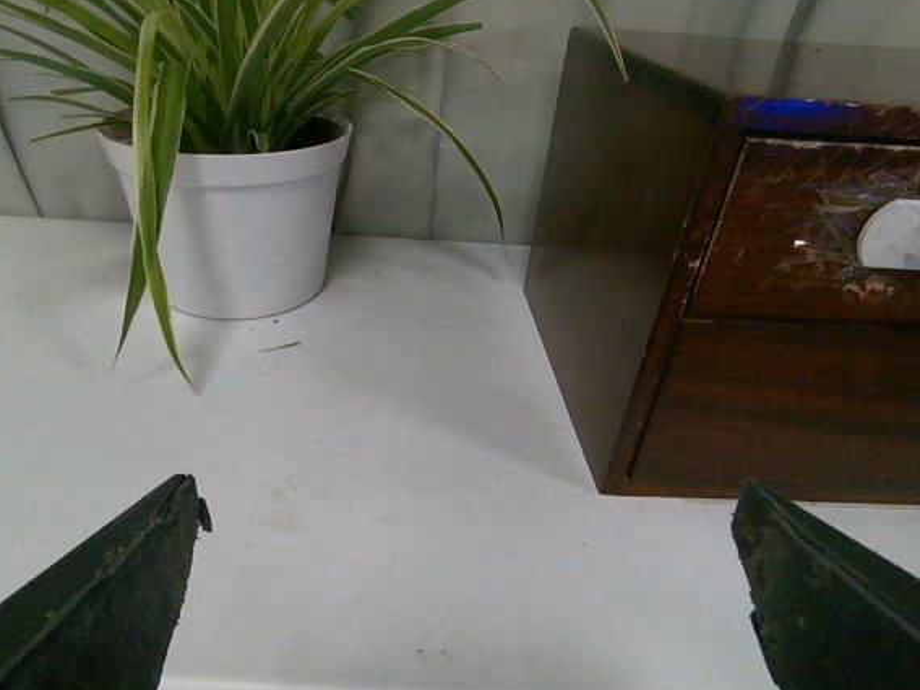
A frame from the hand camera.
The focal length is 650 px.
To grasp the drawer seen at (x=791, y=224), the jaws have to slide right.
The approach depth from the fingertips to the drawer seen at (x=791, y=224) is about 0.183 m.
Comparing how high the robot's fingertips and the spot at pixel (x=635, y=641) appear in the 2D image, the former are higher.
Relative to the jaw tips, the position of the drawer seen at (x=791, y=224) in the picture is higher.
